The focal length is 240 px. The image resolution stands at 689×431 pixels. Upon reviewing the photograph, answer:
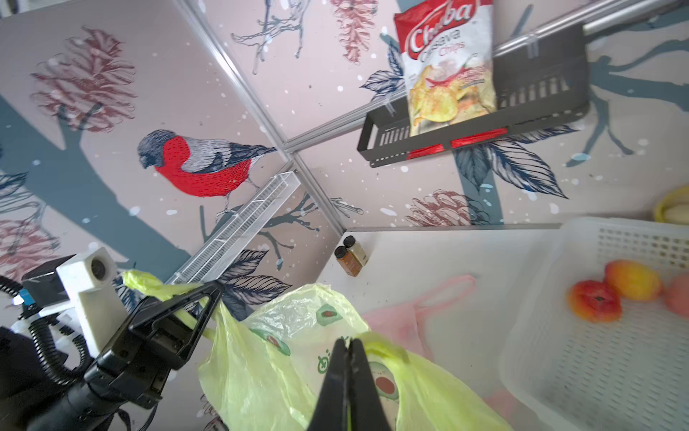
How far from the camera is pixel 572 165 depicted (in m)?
0.546

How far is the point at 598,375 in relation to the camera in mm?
386

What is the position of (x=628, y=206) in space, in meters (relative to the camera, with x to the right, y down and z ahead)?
(0.626, -0.014, 0.534)

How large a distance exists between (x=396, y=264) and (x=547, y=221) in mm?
418

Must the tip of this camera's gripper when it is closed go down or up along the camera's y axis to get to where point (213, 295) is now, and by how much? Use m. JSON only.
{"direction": "down", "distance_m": 0.032}

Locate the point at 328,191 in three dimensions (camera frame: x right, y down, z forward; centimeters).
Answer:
(-7.0, -8.4, 100.6)

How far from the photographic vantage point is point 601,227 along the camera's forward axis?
449 mm

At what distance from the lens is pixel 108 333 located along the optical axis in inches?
8.95

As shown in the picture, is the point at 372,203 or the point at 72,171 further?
the point at 372,203

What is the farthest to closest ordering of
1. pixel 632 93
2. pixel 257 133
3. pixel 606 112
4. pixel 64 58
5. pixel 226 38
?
1. pixel 257 133
2. pixel 226 38
3. pixel 64 58
4. pixel 606 112
5. pixel 632 93

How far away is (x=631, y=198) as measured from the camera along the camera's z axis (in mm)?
525

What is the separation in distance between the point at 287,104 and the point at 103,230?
0.571 m

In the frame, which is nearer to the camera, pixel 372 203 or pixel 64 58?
pixel 64 58

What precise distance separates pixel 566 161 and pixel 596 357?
37.3cm

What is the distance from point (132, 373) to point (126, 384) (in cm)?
1.1

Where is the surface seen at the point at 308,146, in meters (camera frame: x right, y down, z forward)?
(-0.134, -0.227, 0.880)

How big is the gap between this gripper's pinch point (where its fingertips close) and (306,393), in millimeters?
135

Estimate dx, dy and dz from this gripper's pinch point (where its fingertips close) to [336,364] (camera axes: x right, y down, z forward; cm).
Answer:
(-0.4, -0.4, -1.6)

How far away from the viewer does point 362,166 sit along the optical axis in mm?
839

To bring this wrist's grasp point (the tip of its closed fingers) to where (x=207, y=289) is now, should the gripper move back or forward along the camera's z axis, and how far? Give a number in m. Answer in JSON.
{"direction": "forward", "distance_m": 0.159}

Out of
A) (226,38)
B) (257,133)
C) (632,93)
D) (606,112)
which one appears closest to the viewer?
(632,93)

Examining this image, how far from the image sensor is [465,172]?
0.679 meters

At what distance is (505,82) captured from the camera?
0.450 metres

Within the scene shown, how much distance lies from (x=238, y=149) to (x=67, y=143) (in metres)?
0.375

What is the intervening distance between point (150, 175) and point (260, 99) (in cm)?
39.6

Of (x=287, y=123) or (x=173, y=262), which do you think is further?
(x=287, y=123)

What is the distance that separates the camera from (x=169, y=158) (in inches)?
25.96
